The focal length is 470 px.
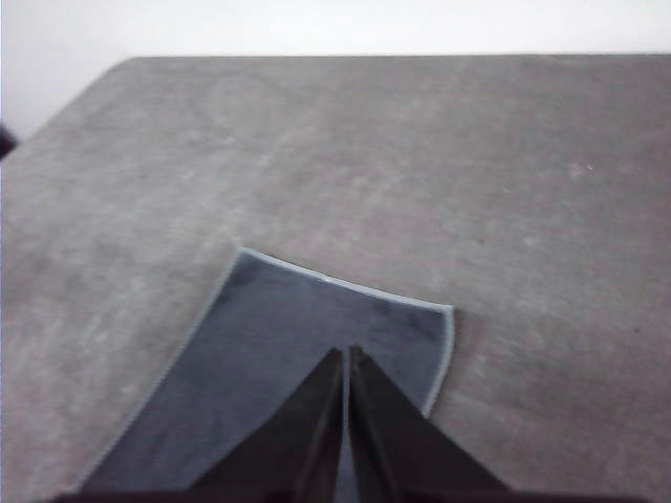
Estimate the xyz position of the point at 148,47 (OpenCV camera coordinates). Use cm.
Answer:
(-36.2, -37.4, 88.0)

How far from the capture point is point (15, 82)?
117.9cm

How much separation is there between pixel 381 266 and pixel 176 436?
0.718 ft

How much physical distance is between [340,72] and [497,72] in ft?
0.707

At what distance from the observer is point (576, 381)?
1.060 ft

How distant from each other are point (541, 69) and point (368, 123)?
0.205 m

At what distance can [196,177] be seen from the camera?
60.1 centimetres

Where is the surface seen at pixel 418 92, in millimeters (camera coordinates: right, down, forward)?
(91, -193, 582)

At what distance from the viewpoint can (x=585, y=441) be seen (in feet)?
0.983

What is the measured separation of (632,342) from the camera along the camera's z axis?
1.081 feet

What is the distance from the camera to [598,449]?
0.295 m

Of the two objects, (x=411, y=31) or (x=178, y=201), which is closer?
(x=178, y=201)

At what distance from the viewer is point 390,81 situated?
24.20 inches

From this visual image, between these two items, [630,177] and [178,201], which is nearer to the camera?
[630,177]

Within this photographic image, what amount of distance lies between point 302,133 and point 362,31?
0.180 metres

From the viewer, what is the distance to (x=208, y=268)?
1.611 feet

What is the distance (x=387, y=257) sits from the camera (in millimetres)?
435

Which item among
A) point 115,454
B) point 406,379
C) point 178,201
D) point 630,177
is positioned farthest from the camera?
point 178,201

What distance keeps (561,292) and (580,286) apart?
0.58 inches

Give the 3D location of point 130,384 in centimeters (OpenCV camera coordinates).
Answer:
(-19.1, 12.0, 42.5)

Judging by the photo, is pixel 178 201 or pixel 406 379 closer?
pixel 406 379

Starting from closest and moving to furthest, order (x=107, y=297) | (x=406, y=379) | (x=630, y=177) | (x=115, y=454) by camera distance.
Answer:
(x=406, y=379), (x=115, y=454), (x=630, y=177), (x=107, y=297)
